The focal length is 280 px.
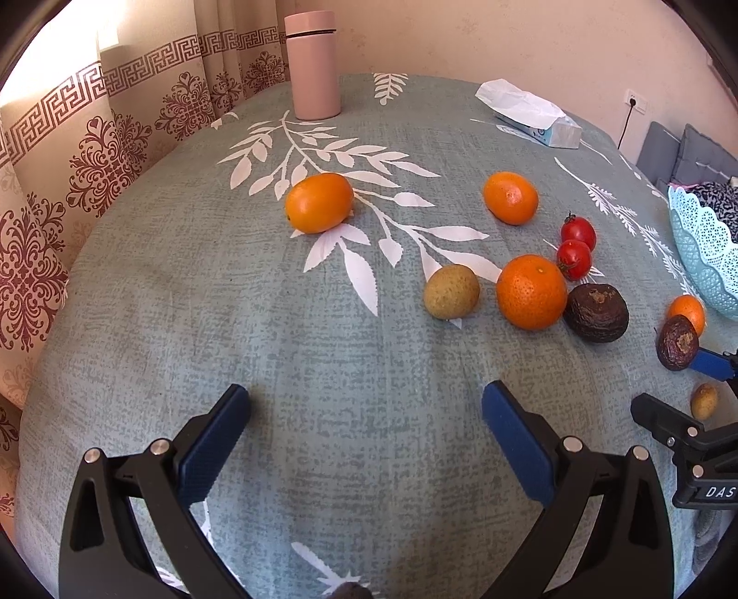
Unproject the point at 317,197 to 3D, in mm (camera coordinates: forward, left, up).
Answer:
(156, 28, 63)

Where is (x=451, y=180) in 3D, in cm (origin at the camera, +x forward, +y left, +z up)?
(22.0, -7.4, 10.7)

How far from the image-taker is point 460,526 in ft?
0.258

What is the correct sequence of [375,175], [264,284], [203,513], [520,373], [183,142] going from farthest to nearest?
[183,142] → [375,175] → [264,284] → [520,373] → [203,513]

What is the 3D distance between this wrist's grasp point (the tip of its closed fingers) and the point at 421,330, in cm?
3.5

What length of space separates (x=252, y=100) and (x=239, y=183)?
1.036ft

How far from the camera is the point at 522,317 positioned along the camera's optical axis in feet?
0.402

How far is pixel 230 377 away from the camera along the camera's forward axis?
115 millimetres

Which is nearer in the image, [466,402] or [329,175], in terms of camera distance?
[466,402]

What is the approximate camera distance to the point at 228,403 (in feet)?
0.297

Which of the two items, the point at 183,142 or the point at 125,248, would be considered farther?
the point at 183,142

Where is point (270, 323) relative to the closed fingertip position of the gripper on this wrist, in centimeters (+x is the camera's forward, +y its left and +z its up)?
(0.4, 4.7, 2.6)

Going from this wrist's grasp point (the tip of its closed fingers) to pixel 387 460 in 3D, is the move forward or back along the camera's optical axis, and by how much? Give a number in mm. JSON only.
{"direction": "back", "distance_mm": 33}

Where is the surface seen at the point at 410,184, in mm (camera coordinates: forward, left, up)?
(210, -36, 96)

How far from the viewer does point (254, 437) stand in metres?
0.101

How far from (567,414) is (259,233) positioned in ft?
0.687

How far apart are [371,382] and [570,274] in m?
0.144

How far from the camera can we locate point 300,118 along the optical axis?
1.062 feet

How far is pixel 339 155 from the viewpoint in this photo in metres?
0.240

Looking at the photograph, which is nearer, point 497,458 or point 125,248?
point 497,458

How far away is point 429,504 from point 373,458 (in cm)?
2.9

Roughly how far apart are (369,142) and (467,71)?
0.962m

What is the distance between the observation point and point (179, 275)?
0.151m

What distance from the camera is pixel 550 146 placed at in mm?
292

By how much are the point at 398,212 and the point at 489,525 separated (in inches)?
7.41

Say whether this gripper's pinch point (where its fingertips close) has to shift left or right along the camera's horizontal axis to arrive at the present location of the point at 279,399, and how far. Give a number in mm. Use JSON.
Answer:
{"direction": "left", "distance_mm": 36}

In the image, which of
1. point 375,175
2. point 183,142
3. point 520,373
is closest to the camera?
point 520,373
